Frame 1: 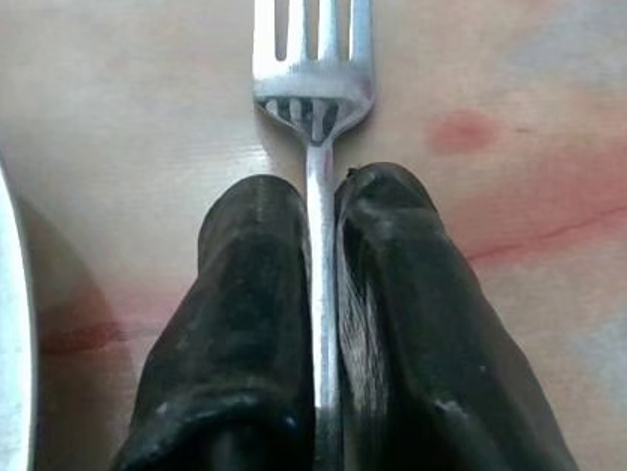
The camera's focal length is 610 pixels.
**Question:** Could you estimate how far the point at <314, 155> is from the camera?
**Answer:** 11.1 centimetres

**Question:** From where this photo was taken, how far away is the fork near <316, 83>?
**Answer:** 11.7 centimetres

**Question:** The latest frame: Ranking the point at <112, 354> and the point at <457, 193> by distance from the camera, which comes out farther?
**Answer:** the point at <457, 193>

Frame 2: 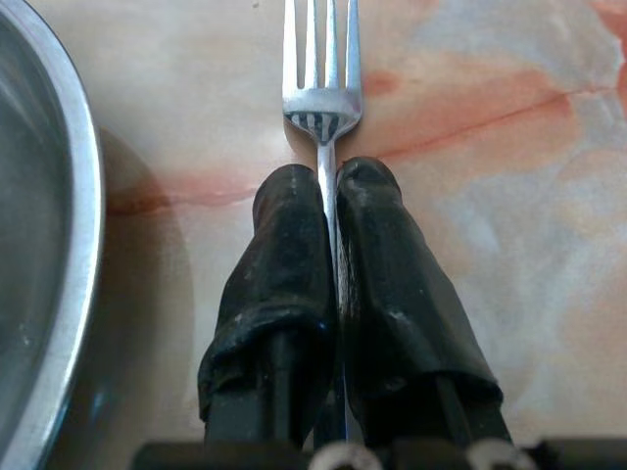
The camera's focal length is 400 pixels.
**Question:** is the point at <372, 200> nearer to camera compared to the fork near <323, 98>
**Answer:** yes

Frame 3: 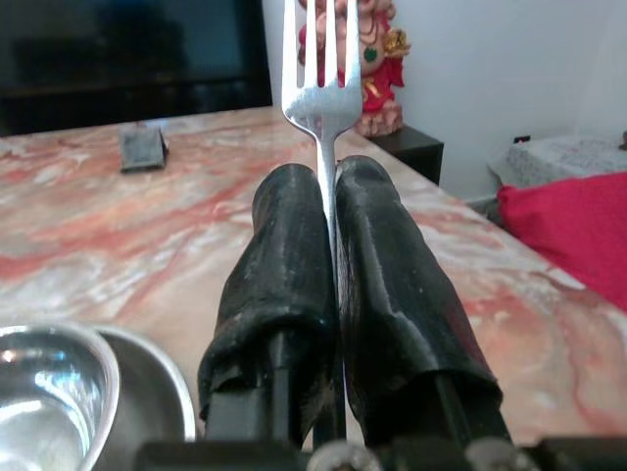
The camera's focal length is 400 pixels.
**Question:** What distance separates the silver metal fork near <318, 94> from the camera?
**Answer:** 10.8 centimetres

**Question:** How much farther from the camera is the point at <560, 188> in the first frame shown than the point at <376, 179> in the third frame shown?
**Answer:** 2.0 centimetres

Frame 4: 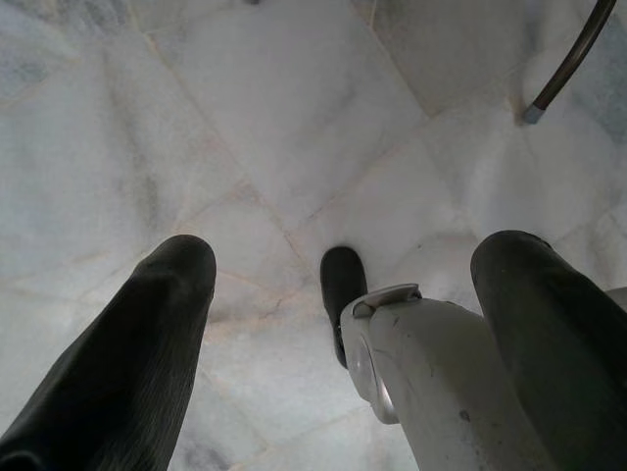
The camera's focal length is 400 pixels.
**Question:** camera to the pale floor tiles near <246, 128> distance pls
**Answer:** 59.5 centimetres

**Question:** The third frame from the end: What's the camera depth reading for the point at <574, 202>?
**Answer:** 10.6 centimetres

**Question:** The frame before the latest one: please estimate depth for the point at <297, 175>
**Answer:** 9.4 centimetres

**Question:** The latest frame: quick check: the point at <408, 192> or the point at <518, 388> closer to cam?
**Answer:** the point at <518, 388>

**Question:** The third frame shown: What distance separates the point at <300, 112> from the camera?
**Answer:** 10.8 centimetres

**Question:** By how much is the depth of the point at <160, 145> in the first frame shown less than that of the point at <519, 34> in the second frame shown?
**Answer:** 2.0 centimetres

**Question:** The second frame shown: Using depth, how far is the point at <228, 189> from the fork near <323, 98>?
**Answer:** 3.6 centimetres

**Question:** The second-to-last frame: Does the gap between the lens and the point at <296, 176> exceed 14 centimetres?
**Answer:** no

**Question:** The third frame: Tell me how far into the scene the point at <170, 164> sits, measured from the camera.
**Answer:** 58.6 centimetres

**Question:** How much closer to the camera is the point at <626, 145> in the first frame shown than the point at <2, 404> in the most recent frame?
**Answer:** 49.8 centimetres

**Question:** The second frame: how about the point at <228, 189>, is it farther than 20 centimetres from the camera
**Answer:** no

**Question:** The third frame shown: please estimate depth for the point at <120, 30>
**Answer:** 97.3 centimetres

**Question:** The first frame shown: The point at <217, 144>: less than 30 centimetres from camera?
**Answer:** yes

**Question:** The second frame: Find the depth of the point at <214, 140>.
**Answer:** 11.0 centimetres

